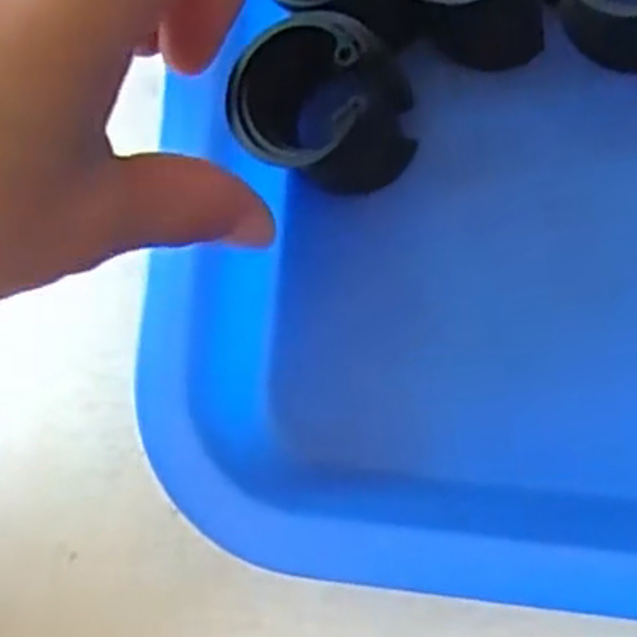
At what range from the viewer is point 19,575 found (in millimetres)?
270

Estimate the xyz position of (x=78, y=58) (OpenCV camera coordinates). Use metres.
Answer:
(-0.040, -0.043, 0.168)

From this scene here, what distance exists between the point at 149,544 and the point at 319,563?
0.06m

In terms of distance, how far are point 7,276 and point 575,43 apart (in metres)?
0.16

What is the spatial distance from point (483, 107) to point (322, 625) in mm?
142

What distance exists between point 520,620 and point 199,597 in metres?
0.08

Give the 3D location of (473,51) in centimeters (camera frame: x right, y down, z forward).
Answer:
(4.1, -7.0, 26.2)

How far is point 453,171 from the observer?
10.48 inches

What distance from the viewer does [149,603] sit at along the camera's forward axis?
0.27 m

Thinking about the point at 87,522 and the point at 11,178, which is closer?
the point at 11,178

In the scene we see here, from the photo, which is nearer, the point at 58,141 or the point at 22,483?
the point at 58,141

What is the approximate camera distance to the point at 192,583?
0.27 metres

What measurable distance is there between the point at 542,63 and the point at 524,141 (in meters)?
0.02

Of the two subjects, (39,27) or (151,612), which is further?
(151,612)

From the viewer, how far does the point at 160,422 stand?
0.24 metres

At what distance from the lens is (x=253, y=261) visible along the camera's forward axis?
0.858ft

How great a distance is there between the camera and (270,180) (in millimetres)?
262

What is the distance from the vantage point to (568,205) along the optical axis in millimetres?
263

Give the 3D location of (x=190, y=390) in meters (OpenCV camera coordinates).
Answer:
(-0.030, 0.017, 0.237)

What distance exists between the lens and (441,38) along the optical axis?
0.26 meters

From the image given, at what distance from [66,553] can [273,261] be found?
9.6 centimetres
